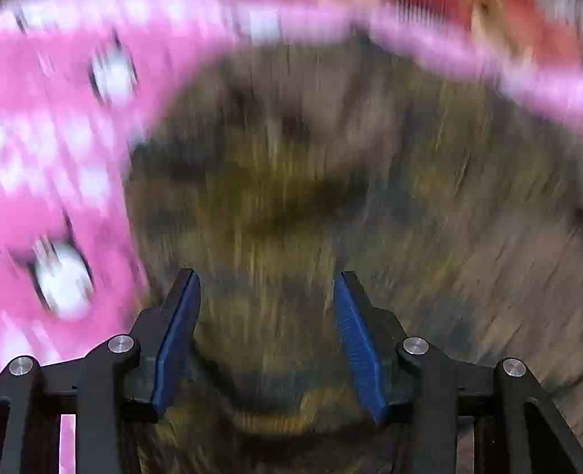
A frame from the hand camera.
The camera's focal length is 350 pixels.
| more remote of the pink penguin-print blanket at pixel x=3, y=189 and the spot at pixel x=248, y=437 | The pink penguin-print blanket at pixel x=3, y=189 |
